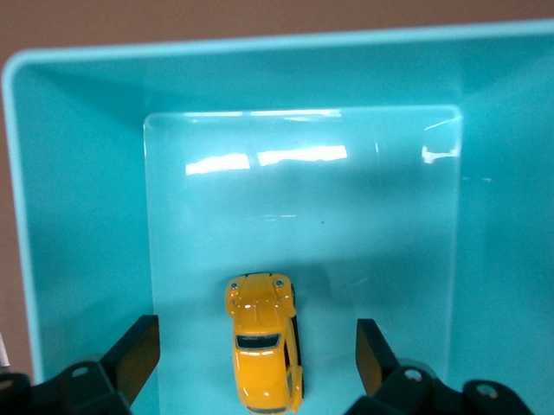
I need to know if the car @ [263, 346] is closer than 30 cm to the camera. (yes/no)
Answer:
Yes.
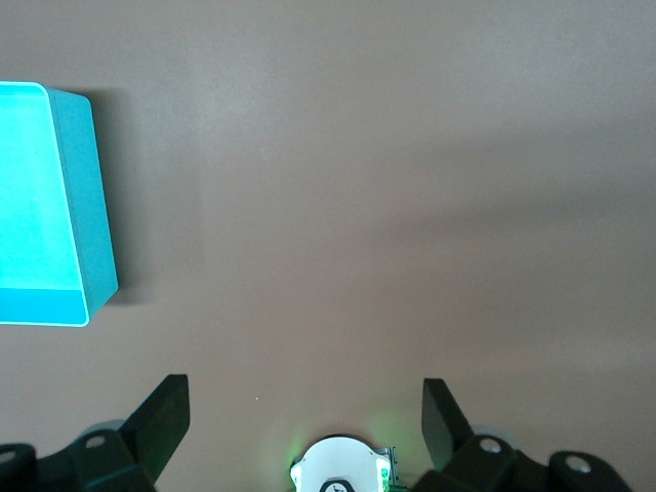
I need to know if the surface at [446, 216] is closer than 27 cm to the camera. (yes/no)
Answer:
No.
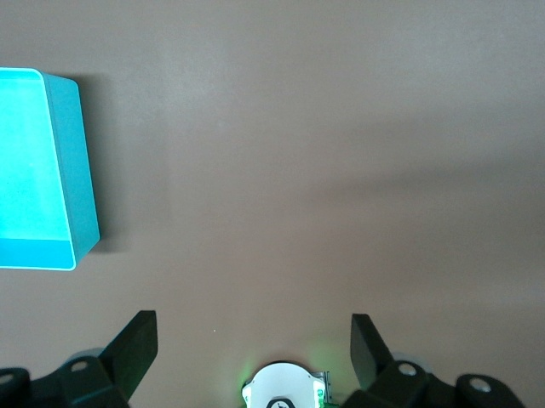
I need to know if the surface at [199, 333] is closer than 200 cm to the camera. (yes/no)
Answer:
Yes.
